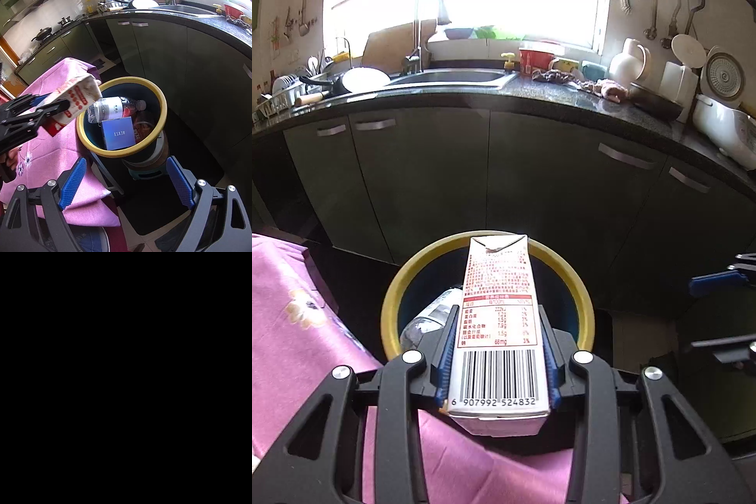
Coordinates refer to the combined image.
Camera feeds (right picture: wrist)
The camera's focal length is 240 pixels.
* **direct distance the spot at pixel <400, 338>–the sink located at <452, 77>:** 34.6 inches
* **farther from lens, the yellow-rimmed dark bin located at <583, 294> or the spot at pixel <411, 337>:** the yellow-rimmed dark bin located at <583, 294>
* **depth reading for the sink located at <452, 77>:** 27.5 inches
* **the spot at pixel <668, 118> depth:** 20.7 inches
